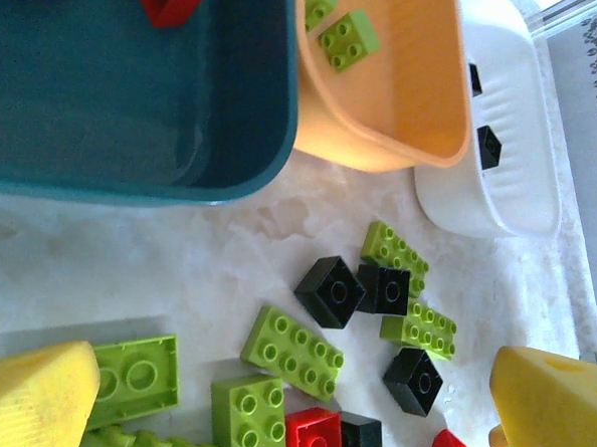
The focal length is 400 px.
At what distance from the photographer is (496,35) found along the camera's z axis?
42.2 centimetres

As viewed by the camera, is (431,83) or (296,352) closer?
(296,352)

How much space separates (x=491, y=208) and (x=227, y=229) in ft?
0.637

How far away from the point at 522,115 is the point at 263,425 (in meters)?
0.400

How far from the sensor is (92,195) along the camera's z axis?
122mm

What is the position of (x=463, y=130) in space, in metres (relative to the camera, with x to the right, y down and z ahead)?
(0.119, -0.067, 0.284)

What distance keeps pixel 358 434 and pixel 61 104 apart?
8.85 inches

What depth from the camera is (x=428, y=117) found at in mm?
309

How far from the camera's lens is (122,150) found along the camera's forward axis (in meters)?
0.189

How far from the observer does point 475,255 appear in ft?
1.296

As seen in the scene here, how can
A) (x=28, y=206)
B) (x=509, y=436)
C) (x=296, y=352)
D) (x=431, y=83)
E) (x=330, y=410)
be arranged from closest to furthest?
(x=509, y=436) → (x=28, y=206) → (x=296, y=352) → (x=330, y=410) → (x=431, y=83)

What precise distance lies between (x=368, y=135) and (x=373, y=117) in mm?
119

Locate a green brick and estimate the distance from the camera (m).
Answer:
[292,351], 0.224 m

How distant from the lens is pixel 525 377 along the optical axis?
8.3 centimetres

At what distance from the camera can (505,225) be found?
0.301m

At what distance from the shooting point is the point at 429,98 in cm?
31.1

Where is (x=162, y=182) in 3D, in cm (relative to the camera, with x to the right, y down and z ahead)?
(-6.9, -2.1, 19.9)

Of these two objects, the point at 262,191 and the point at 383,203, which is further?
the point at 383,203
